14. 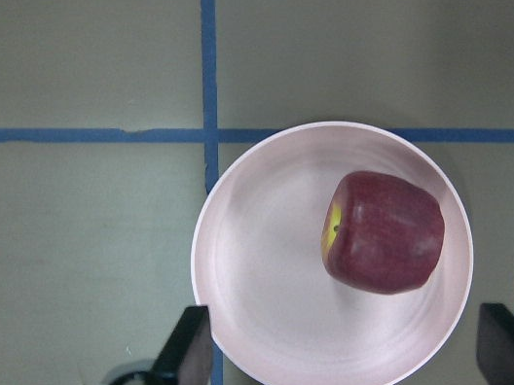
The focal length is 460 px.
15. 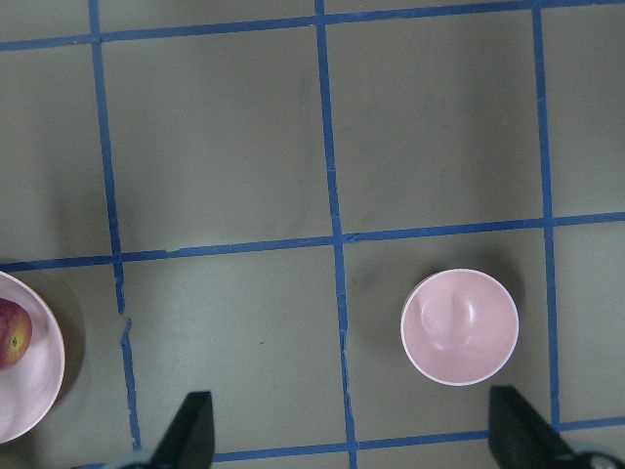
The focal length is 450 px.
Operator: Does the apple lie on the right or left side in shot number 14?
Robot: Right
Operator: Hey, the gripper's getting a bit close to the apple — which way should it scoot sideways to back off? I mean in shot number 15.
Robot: Right
